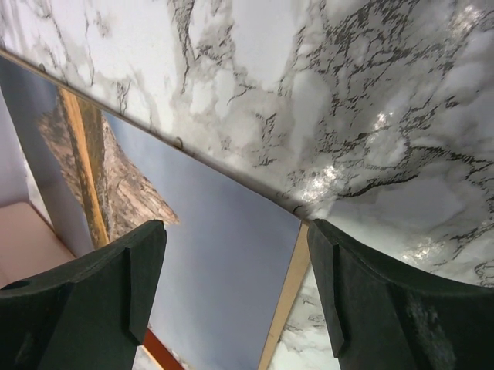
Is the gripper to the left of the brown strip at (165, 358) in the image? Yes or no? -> no
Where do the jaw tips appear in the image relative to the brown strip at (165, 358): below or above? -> above
